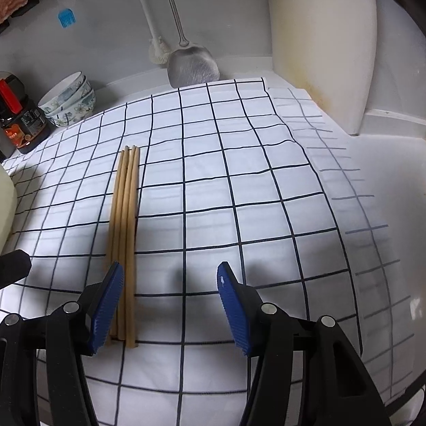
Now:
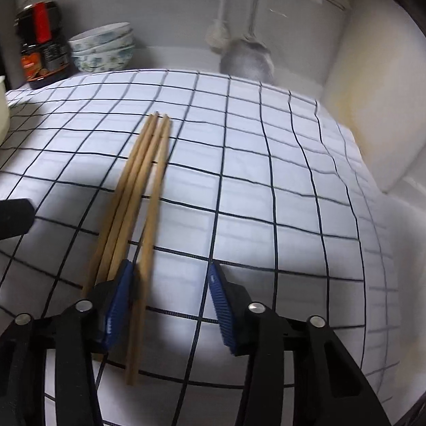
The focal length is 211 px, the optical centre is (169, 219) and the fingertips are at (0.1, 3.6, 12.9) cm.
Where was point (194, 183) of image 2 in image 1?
[164, 196]
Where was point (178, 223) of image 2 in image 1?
[158, 230]
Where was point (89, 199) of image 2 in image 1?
[93, 233]
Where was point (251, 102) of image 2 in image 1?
[203, 104]
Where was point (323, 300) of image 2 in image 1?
[292, 256]
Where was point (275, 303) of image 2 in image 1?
[244, 272]
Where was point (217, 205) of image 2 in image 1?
[184, 208]
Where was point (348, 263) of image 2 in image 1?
[314, 217]
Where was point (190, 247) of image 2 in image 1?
[169, 244]
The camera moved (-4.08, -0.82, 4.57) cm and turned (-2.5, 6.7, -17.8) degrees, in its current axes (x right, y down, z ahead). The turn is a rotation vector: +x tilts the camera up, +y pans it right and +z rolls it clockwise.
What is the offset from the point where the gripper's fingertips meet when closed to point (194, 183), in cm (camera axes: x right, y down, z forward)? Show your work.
Match in image 1: (164, 196)
Lens distortion: small
Without the rotation = (164, 196) rotated by (2.5, -6.7, 17.8) degrees = (148, 182)
Parallax in x = 148 - 194 = -46 px
Pixels from centre = 148 - 169 = -21 px
Depth = (focal length * move right - pixels from centre * move ahead) / parallax = (211 * (-4.08) - (-21) * 4.57) / (-46) = (-860.88 - (-95.97)) / (-46) = -764.91 / (-46) = 16.6 cm
Right of the camera = (x - centre x) * depth / focal length = (194 - 169) * 16.6 / 211 = 2.0 cm
Down from the camera = (y - centre y) * depth / focal length = (183 - 219) * 16.6 / 211 = -2.8 cm
From the fingertips = (right, down, depth) - fingertips = (2.0, -2.8, 16.6) - (0.1, 3.6, 12.9) = (1.9, -6.4, 3.7) cm
Between the fingers? no
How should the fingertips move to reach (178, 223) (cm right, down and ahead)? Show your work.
Match in image 1: (158, 230)
Lens distortion: small
Without the rotation = (158, 230) rotated by (2.5, -6.7, 17.8) degrees = (132, 213)
Parallax in x = 132 - 178 = -46 px
Pixels from centre = 132 - 169 = -37 px
Depth = (focal length * move right - pixels from centre * move ahead) / parallax = (211 * (-4.08) - (-37) * 4.57) / (-46) = (-860.88 - (-169.09)) / (-46) = -691.79 / (-46) = 15.0 cm
Right of the camera = (x - centre x) * depth / focal length = (178 - 169) * 15.0 / 211 = 0.6 cm
Down from the camera = (y - centre y) * depth / focal length = (223 - 219) * 15.0 / 211 = 0.3 cm
From the fingertips = (right, down, depth) - fingertips = (0.6, 0.3, 15.0) - (0.1, 3.6, 12.9) = (0.5, -3.3, 2.1) cm
Between the fingers? no
